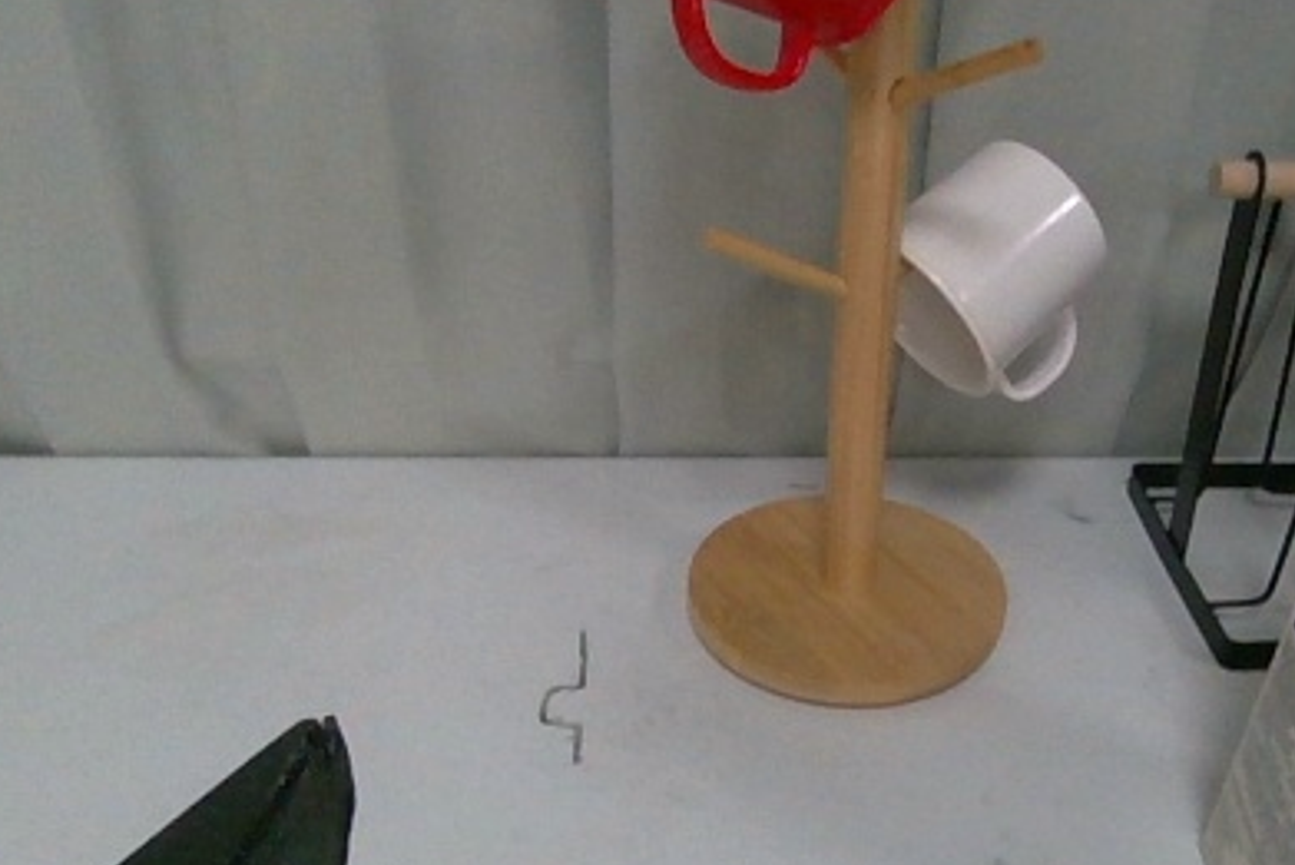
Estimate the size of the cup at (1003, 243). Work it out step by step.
Physical size: about 8.9 cm
Opposite edges: (956, 390), (1033, 151)
Size in the image = sqrt((1033 - 956)^2 + (390 - 151)^2) = 251 px
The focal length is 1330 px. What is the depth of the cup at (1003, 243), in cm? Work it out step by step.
Distance from the camera = focal length * physical size / size in the image = 1330 * 8.9 / 251 = 47.2 cm
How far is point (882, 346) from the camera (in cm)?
45.2
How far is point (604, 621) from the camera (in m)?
0.516
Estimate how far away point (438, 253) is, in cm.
53.3
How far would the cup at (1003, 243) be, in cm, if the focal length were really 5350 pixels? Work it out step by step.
Distance from the camera = focal length * physical size / size in the image = 5350 * 8.9 / 251 = 189.7 cm
